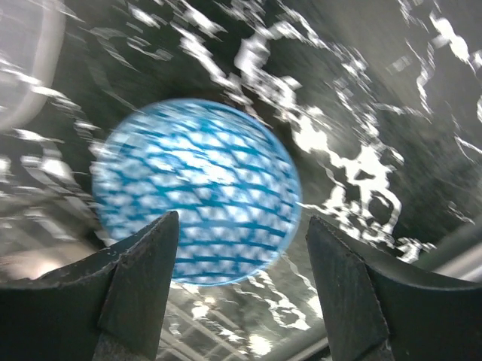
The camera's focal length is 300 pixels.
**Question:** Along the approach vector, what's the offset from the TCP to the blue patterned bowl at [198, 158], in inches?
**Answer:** 2.1

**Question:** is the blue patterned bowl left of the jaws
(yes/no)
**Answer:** yes

